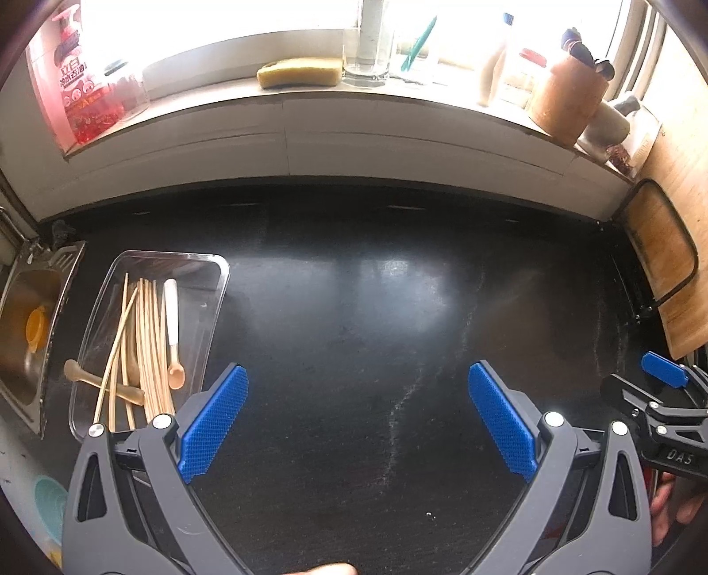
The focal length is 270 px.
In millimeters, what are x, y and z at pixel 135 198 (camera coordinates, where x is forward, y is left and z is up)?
(352, 391, 159)

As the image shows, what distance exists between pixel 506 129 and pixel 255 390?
0.455 m

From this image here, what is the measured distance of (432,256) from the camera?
36.4cm

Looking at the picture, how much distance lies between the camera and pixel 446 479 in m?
0.227

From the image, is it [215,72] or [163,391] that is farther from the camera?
[215,72]

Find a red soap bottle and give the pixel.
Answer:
[75, 97]

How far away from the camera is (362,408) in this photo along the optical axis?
0.264m

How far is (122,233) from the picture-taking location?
35.5 centimetres

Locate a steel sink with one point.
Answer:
(25,327)

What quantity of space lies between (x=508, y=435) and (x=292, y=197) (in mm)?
398

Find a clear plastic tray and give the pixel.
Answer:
(212, 282)

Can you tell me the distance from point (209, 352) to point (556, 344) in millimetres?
460

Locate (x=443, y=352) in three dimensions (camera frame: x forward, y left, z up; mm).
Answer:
(299, -103, -75)

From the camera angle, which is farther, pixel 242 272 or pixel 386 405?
pixel 242 272

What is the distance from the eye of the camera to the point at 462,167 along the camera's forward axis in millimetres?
354

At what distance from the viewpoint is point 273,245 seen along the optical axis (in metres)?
0.356

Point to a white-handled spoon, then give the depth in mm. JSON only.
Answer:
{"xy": [172, 319], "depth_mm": 281}

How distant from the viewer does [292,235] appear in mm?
365

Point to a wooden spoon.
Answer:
(89, 378)

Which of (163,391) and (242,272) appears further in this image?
(242,272)

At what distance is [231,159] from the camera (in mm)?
334

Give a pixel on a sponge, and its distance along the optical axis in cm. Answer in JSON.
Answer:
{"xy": [300, 73], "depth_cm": 24.6}

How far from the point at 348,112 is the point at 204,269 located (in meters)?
0.260
